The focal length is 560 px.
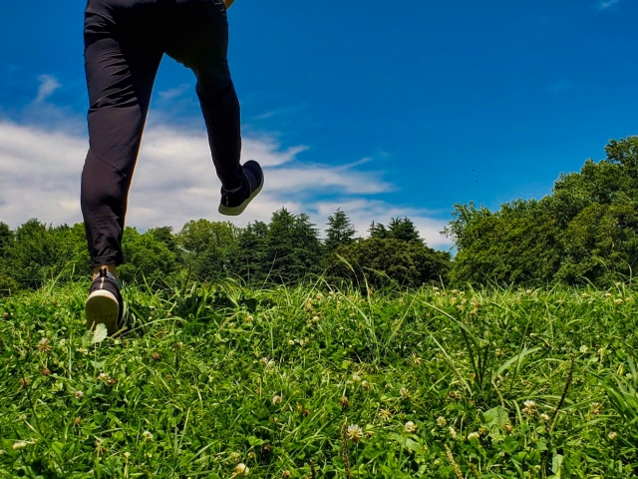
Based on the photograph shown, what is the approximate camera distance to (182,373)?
2.35 metres

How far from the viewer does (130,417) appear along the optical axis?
1979mm

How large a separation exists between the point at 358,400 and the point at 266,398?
367mm

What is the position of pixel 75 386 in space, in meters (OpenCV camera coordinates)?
(-0.93, 0.56, 2.16)

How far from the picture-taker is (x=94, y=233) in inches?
103

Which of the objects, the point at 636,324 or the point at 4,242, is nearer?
the point at 636,324

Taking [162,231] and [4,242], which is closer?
[4,242]

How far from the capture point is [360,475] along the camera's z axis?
1.62 m

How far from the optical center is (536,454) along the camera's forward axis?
168cm

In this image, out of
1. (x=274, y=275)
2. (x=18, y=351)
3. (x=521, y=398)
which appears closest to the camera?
(x=521, y=398)

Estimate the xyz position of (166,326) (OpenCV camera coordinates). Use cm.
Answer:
(-79, 45, 292)

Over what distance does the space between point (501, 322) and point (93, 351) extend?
2026 millimetres

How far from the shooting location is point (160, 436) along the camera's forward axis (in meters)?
1.87

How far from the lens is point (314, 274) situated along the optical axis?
4148 millimetres

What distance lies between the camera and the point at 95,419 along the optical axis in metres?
1.94

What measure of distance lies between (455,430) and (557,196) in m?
51.2

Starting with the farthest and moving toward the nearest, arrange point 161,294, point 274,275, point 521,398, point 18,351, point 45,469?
1. point 274,275
2. point 161,294
3. point 18,351
4. point 521,398
5. point 45,469

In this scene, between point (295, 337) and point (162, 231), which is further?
point (162, 231)

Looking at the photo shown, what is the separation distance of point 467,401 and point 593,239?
46.1 metres

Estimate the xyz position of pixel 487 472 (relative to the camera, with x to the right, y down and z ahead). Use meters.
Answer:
(0.50, 0.69, 1.67)

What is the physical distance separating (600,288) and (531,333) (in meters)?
2.43

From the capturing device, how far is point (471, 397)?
2051 mm

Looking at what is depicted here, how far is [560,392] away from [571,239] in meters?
46.3
